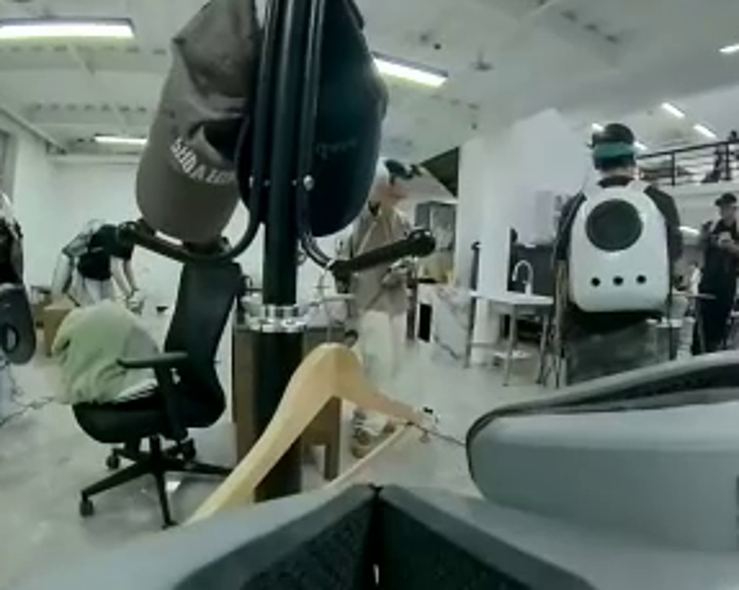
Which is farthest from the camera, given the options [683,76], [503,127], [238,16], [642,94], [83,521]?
[503,127]

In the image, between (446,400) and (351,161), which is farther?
(446,400)

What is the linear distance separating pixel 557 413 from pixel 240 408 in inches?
67.81

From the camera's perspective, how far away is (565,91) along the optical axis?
3463 millimetres

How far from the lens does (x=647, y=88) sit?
301.5cm

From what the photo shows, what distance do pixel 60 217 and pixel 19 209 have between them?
22.27 inches

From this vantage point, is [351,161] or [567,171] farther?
[567,171]

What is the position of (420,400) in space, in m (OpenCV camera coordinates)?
(0.407, 0.838, 2.999)

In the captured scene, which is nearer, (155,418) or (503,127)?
(155,418)

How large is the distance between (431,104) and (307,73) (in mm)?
4449

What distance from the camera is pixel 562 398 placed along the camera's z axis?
10.2 cm

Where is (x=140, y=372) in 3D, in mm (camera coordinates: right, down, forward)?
(-916, 308, 1412)

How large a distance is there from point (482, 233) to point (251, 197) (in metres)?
4.351

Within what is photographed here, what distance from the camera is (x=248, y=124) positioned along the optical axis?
0.355 m

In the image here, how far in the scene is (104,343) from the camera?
54.48 inches

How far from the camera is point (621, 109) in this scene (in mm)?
3488

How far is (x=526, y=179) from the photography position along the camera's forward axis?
4419 millimetres

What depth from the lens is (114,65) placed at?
120.69 inches

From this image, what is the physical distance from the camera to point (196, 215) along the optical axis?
386 millimetres

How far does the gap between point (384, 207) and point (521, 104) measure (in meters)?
2.923

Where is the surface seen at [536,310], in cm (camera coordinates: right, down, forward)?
(165.0, 15.1, 365.6)

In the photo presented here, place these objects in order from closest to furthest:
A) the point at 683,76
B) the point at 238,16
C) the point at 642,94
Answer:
the point at 238,16, the point at 683,76, the point at 642,94

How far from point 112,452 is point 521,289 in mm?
3803
